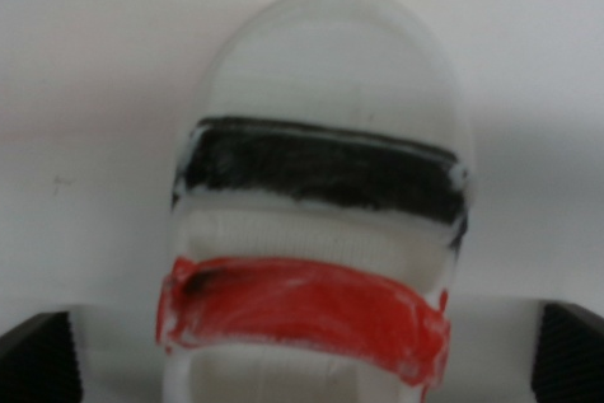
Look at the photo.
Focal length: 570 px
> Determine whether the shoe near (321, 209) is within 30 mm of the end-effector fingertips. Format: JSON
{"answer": false}
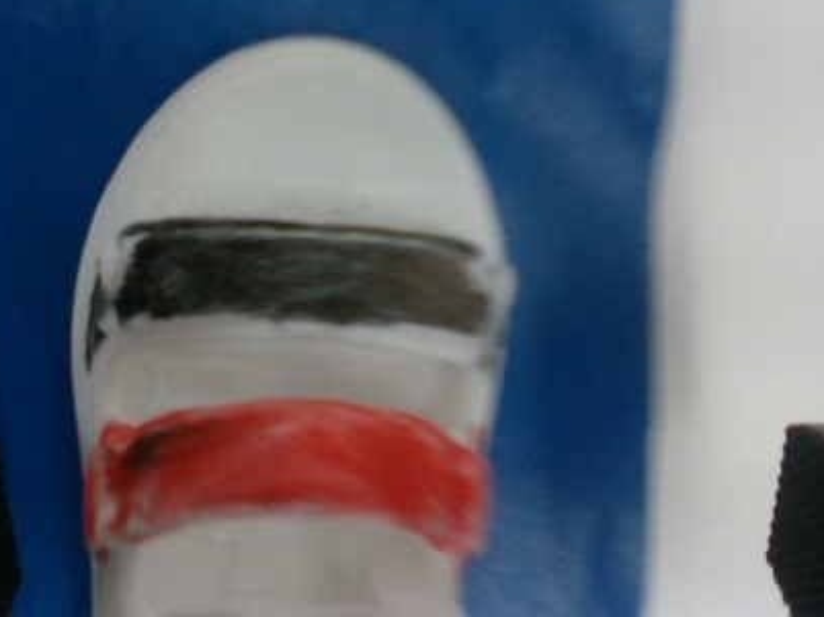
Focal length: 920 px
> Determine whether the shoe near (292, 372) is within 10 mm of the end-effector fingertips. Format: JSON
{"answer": false}
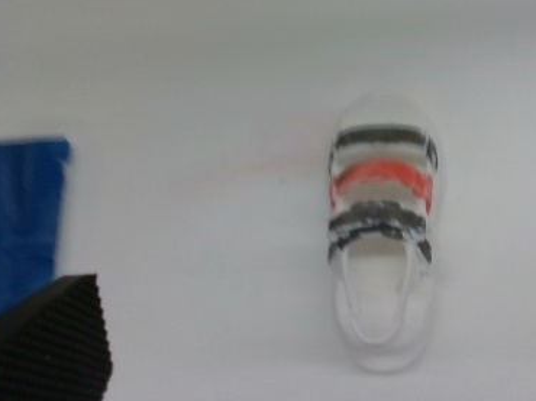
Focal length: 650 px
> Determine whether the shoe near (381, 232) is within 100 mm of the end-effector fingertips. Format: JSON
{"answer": false}
